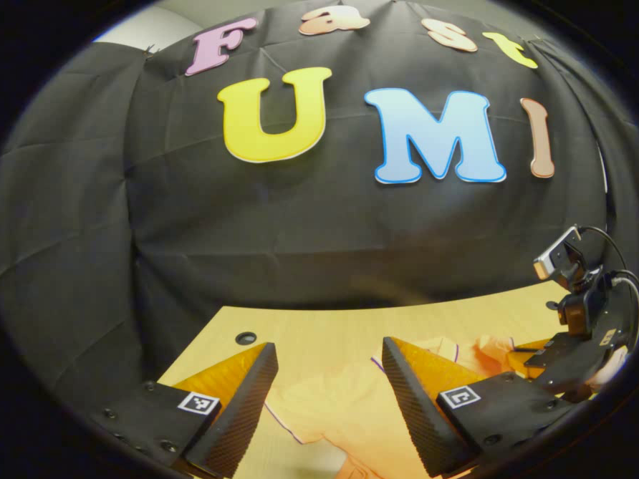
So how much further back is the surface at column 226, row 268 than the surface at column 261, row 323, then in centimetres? 9.3 centimeters.
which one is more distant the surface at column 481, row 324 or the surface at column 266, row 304 The surface at column 266, row 304.
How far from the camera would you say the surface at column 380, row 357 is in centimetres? 42.4 centimeters.
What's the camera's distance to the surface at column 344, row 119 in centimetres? 52.7 centimeters.
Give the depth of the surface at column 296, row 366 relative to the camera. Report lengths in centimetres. 42.6 centimeters.
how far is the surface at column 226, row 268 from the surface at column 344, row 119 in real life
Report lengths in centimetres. 61.1 centimeters.
